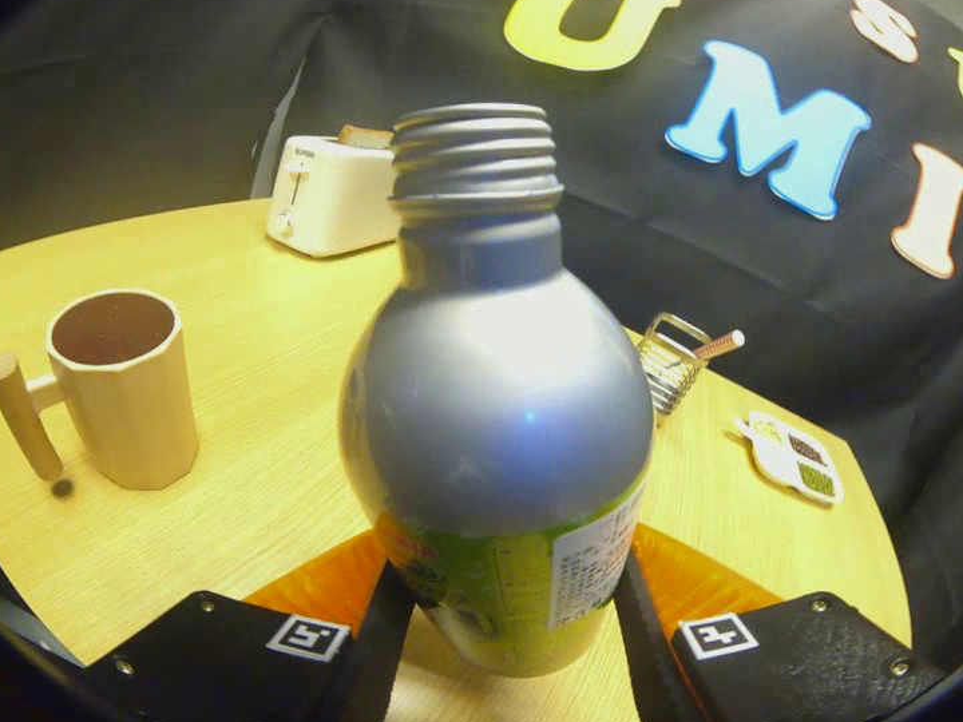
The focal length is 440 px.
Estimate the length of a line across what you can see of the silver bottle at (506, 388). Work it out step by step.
Physical span: about 5.7 cm
Edges: (352, 356), (652, 419)
Apparent span = sqrt((652 - 352)^2 + (419 - 356)^2) = 307 px
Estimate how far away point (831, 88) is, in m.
0.48
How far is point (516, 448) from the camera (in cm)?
6.6
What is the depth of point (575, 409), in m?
0.07
